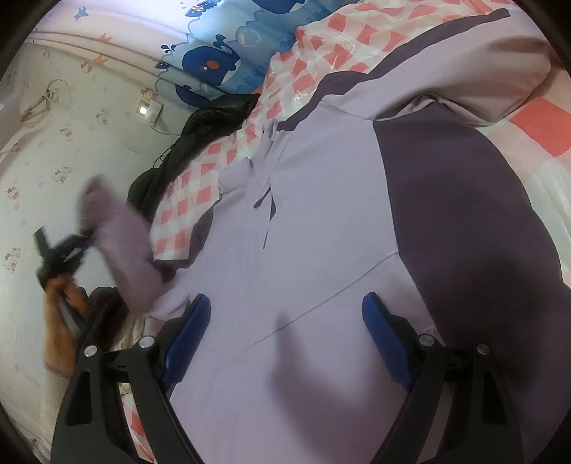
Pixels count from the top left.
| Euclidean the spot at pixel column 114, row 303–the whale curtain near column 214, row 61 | 946 millimetres |
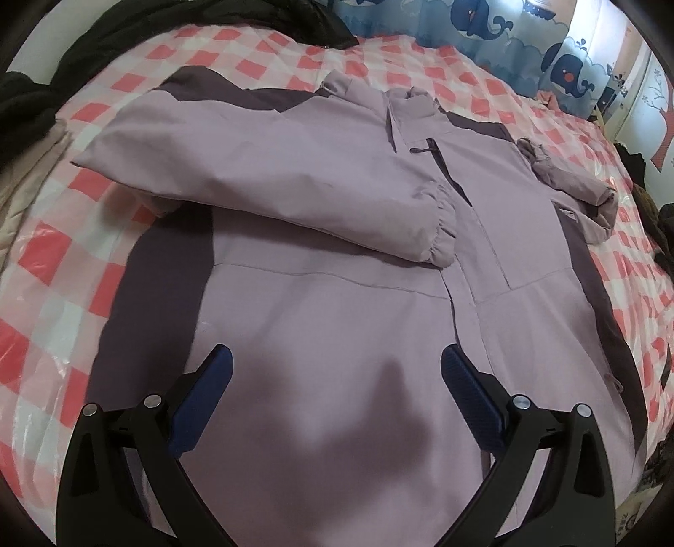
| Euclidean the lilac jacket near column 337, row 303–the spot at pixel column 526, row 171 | 353 millimetres |
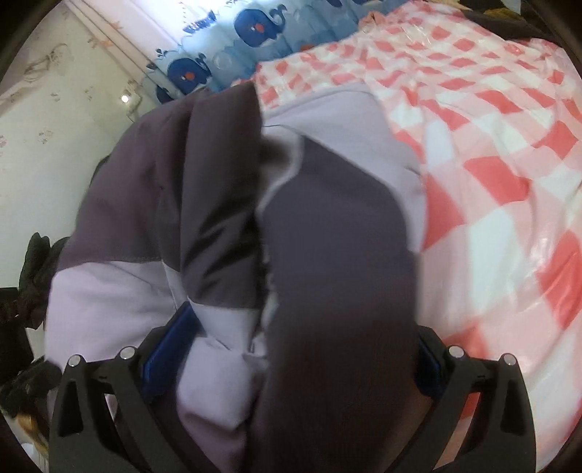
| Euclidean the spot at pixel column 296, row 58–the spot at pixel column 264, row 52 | 329 millimetres |
